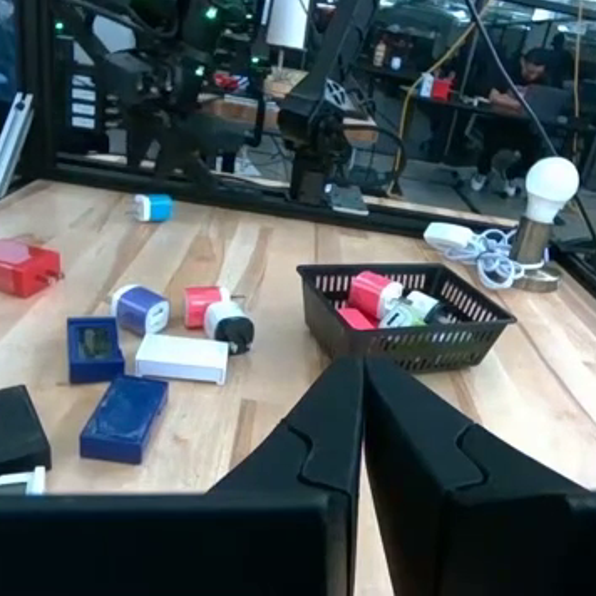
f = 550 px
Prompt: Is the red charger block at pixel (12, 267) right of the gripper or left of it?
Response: Left

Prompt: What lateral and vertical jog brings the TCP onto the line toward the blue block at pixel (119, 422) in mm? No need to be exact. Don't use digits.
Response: Left by one hundred twenty-seven millimetres, down by one hundred twenty-one millimetres

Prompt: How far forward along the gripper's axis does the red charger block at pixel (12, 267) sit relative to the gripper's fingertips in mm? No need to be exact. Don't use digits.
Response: Three hundred twenty-two millimetres

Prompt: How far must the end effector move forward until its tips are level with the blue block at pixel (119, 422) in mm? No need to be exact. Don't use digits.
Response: One hundred seventy millimetres

